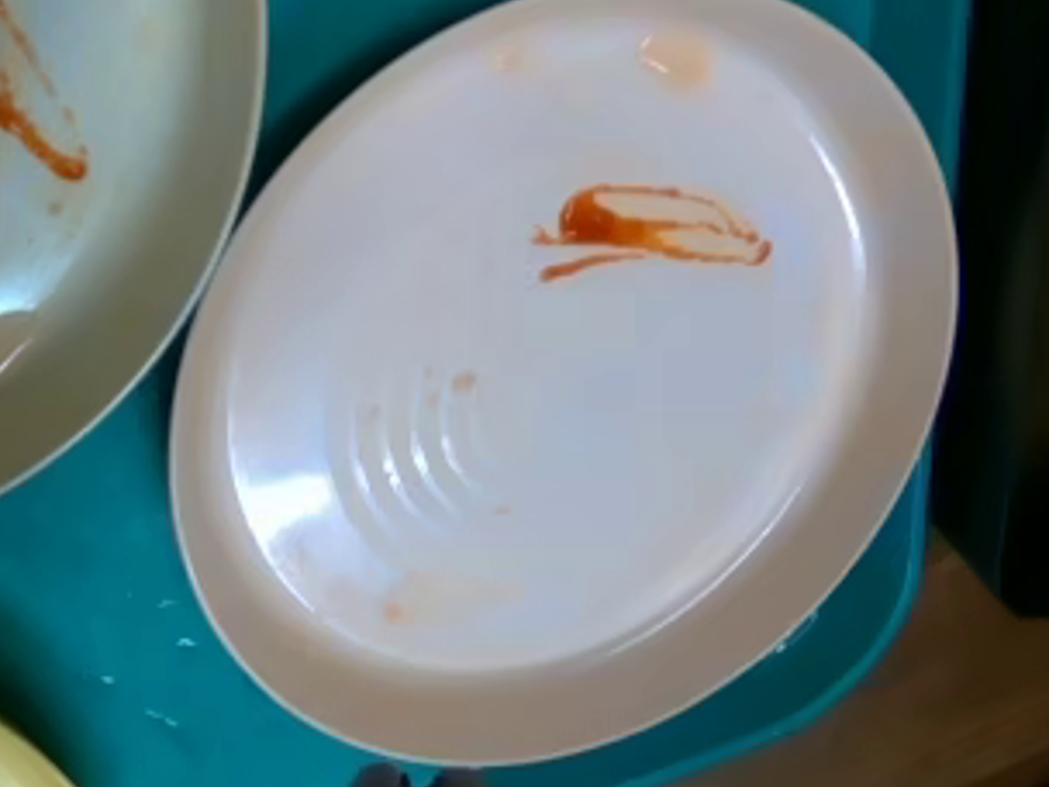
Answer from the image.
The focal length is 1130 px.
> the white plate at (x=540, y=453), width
About 0.183 m, judging by the image.
